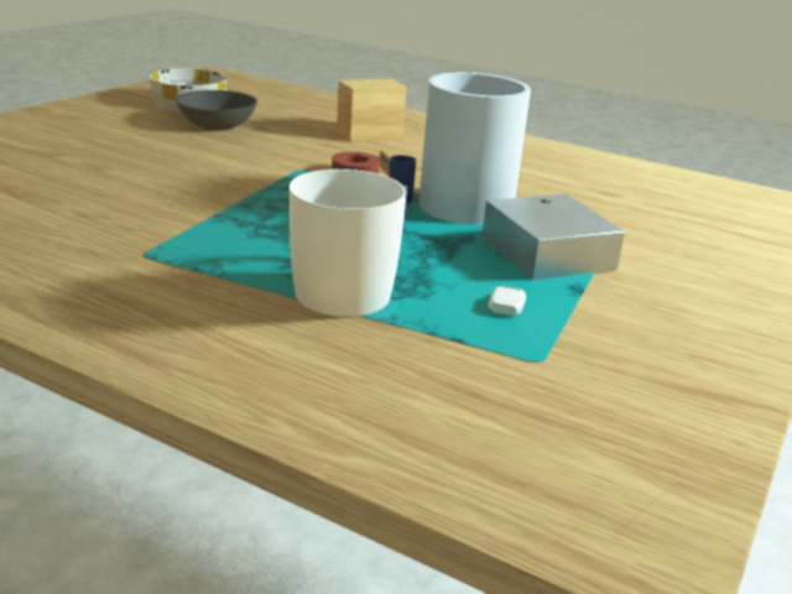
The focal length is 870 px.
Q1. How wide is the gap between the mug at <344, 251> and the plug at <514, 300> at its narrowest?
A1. roughly 8.6 cm

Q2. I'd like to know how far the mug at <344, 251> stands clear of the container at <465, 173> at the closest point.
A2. roughly 14.4 cm

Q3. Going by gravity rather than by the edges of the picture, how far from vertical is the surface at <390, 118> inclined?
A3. roughly 0 degrees

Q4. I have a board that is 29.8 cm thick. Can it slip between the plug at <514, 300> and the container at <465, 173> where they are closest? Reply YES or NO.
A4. NO

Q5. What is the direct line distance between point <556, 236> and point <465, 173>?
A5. roughly 14.8 cm

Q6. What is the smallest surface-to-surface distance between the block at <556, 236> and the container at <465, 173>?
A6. roughly 3.2 cm

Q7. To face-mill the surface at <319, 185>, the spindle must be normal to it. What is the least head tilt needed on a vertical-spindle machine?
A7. roughly 90 degrees

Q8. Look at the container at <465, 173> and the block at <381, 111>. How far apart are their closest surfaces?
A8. roughly 20.8 cm

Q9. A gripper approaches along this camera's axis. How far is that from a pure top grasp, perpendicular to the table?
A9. roughly 63 degrees

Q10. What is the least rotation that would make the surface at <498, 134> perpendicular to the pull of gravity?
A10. roughly 90 degrees

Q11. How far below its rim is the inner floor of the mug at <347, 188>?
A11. roughly 9.5 cm

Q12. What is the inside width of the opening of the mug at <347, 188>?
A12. roughly 9.5 cm

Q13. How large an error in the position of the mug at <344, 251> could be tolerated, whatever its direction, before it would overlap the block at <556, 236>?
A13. roughly 13.9 cm

